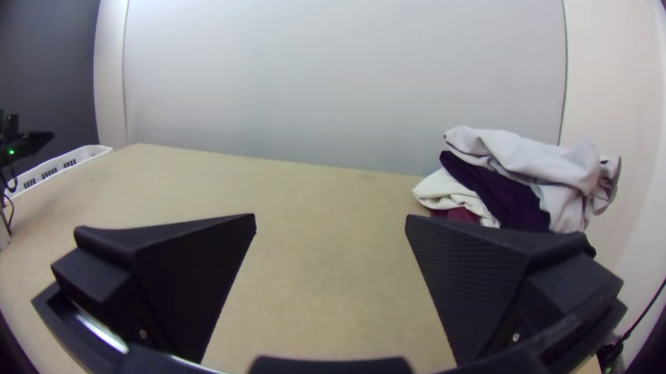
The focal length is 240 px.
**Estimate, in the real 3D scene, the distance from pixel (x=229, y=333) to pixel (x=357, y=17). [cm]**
The straight-line distance between pixel (x=229, y=333) and pixel (x=357, y=17) is 70 centimetres.

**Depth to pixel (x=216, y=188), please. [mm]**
The camera sees pixel (x=216, y=188) at a depth of 445 millimetres.

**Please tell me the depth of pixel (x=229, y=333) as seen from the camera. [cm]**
Pixel (x=229, y=333) is at a depth of 18 centimetres.

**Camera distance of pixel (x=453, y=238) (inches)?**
The distance between the lens and pixel (x=453, y=238) is 3 inches.

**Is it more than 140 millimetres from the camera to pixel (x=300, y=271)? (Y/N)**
Y

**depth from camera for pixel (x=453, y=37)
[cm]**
Pixel (x=453, y=37) has a depth from the camera of 49 centimetres.

